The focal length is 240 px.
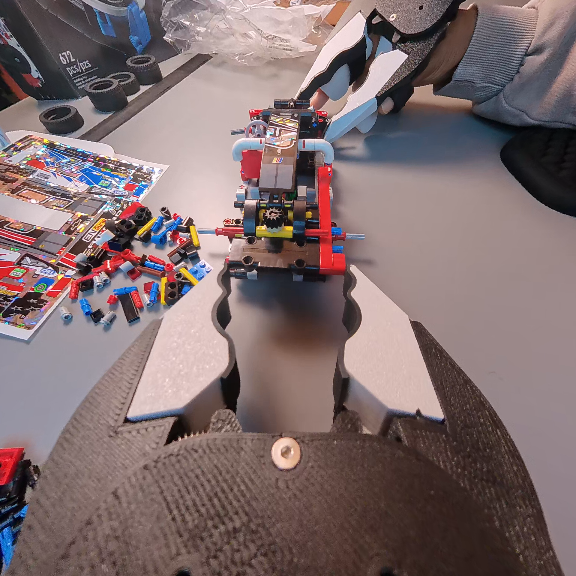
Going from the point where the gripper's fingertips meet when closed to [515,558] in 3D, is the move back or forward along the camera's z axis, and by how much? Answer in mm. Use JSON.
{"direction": "back", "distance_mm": 113}

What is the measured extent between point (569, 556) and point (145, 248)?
318 mm

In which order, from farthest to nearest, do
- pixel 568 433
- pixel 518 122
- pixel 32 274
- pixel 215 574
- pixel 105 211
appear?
pixel 518 122 > pixel 105 211 > pixel 32 274 > pixel 568 433 > pixel 215 574

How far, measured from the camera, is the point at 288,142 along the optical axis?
16.9 centimetres

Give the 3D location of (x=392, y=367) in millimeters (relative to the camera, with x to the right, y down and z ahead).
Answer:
(32, 24, 73)

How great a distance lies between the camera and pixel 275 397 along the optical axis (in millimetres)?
151

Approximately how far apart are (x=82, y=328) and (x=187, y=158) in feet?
0.670

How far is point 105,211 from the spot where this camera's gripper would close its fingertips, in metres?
0.200

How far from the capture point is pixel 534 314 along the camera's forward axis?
0.177 meters

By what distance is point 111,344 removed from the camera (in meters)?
0.168

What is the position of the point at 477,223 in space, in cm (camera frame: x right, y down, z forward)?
(17.4, -5.9, 22.1)

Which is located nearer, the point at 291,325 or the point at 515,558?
the point at 515,558

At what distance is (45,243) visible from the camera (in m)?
0.208

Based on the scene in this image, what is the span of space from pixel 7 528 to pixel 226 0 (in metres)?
0.644

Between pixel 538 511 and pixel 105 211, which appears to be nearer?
pixel 538 511

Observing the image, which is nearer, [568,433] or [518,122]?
[568,433]

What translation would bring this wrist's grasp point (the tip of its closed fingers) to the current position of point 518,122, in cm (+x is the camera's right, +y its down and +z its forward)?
(26.3, -17.4, 12.3)

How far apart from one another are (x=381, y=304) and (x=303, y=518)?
0.247 ft

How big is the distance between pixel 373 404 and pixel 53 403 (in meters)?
0.192

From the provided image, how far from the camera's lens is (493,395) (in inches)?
5.91

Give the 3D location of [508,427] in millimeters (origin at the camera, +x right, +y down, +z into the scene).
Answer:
(129, 82, 141)

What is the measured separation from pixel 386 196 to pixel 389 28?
0.157 meters

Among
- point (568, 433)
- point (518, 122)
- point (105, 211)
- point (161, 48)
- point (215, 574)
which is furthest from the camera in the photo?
point (161, 48)

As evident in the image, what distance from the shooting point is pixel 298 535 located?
0.131 ft

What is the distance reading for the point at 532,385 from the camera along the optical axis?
0.153m

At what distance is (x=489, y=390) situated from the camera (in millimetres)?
152

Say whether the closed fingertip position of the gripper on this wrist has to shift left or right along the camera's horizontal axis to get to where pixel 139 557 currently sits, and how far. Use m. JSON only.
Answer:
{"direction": "left", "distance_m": 0.023}
